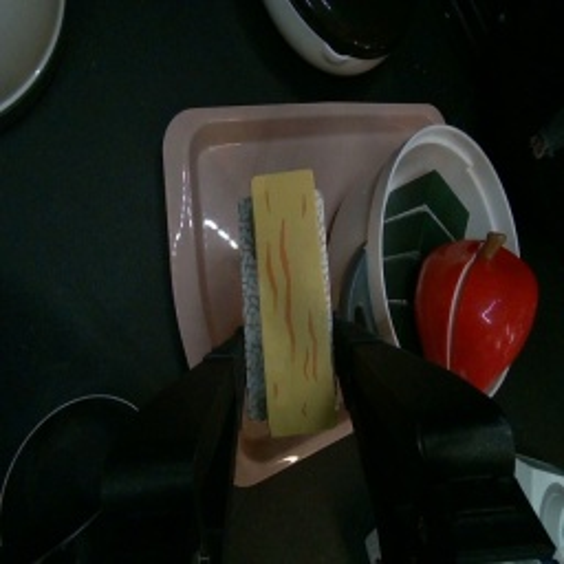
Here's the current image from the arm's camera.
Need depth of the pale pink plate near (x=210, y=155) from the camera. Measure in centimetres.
20.4 centimetres
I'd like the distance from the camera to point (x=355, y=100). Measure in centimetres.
26.7 centimetres
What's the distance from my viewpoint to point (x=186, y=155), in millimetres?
187 millimetres
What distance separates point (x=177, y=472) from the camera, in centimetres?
7.0 centimetres
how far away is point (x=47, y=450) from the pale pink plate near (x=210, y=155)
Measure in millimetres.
139 millimetres
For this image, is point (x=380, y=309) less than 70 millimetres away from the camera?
no
